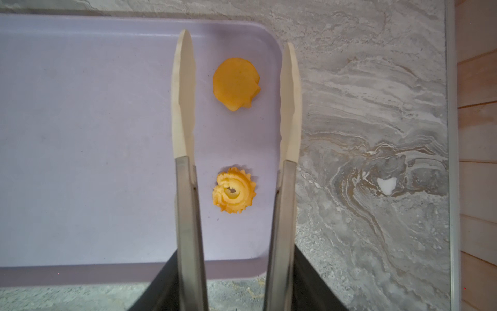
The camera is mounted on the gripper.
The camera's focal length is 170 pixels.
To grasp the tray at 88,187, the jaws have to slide left.
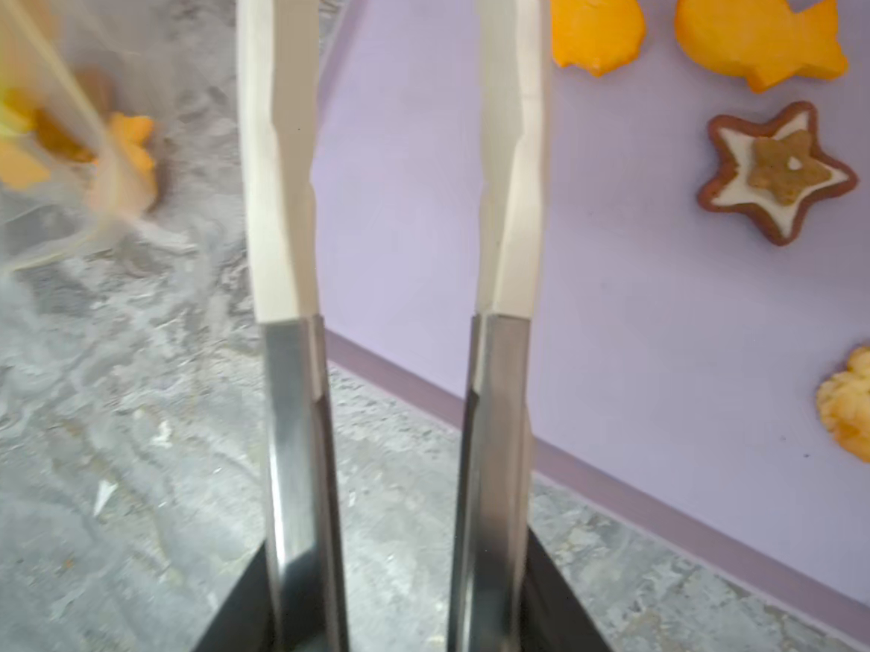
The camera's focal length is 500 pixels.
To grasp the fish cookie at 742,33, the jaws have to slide right.
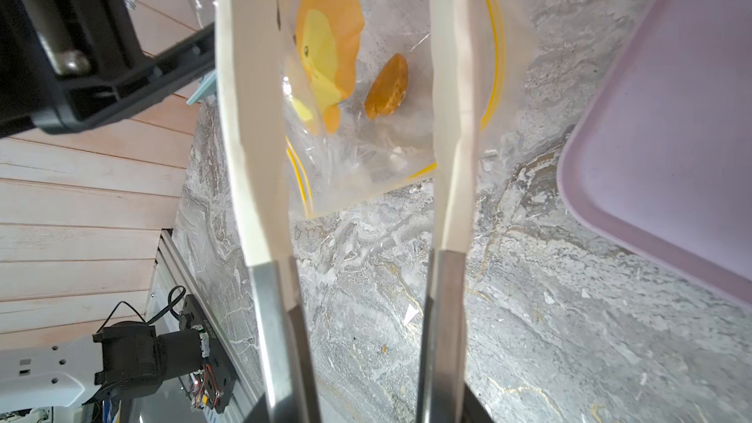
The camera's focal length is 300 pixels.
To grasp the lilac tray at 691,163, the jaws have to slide right.
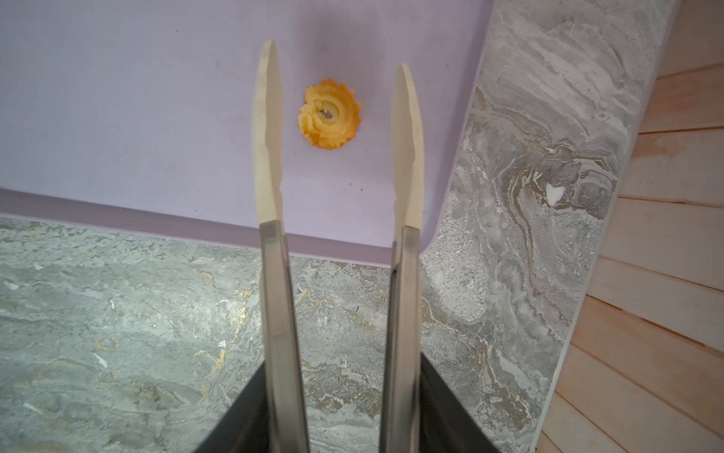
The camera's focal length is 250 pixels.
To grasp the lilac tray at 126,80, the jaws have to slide left.
